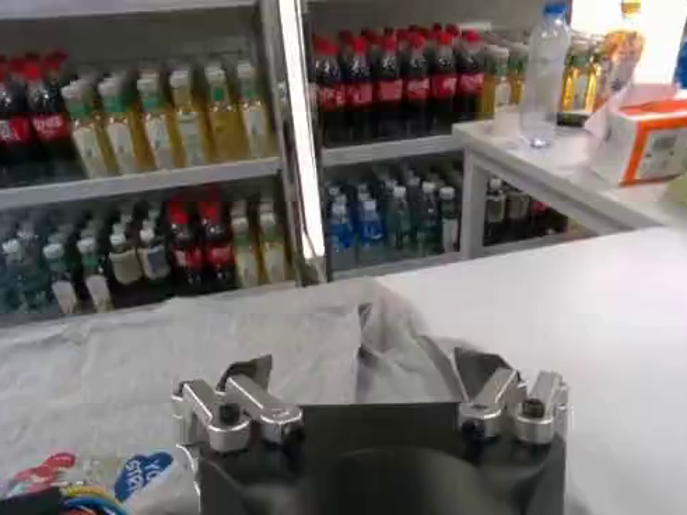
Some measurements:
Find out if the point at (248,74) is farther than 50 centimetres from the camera Yes.
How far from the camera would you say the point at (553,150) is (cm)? Approximately 79 centimetres.
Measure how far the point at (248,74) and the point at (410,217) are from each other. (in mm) Approximately 526 millimetres.
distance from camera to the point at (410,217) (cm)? Approximately 123 centimetres.
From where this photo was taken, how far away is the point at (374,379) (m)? Approximately 0.31 metres.
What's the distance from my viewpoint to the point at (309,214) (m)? Approximately 1.09 metres.
